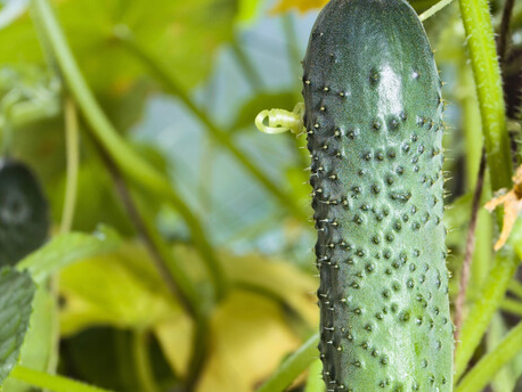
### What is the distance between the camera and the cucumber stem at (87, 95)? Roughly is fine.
approx. 589 millimetres

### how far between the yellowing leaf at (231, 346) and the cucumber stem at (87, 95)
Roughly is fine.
approx. 132 millimetres

